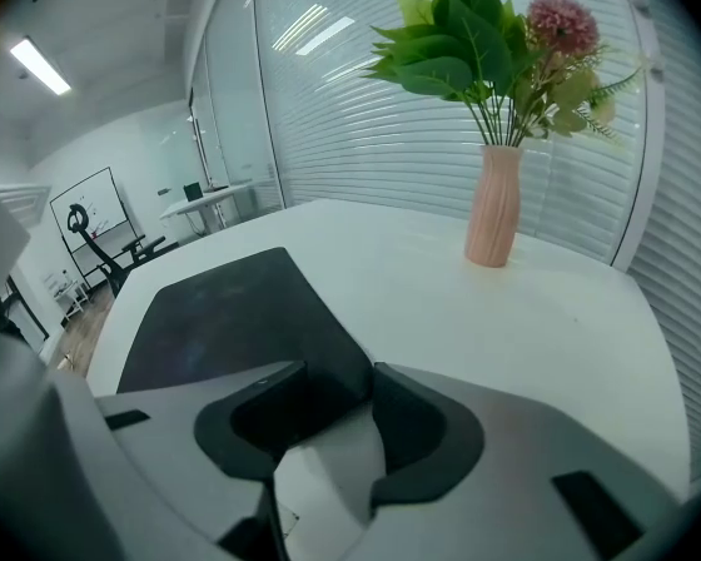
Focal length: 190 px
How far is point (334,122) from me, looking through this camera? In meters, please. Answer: 0.450 m.
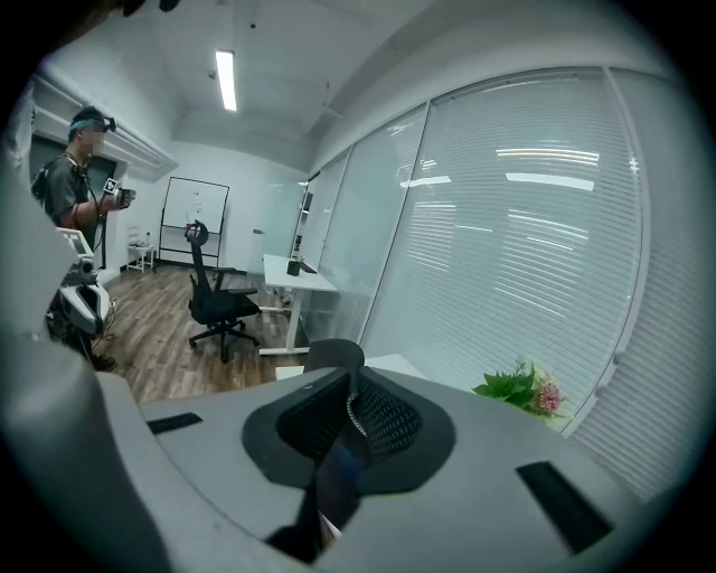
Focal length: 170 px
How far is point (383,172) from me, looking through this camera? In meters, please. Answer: 1.219 m.
